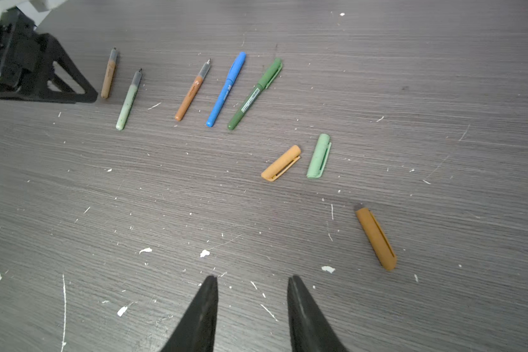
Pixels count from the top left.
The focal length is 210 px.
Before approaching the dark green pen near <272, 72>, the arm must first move 0.034 m right and 0.058 m up.
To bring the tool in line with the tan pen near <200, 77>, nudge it left.
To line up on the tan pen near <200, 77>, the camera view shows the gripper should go up.
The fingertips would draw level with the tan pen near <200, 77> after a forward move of 0.316 m.
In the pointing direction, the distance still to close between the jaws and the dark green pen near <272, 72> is 0.295 m.
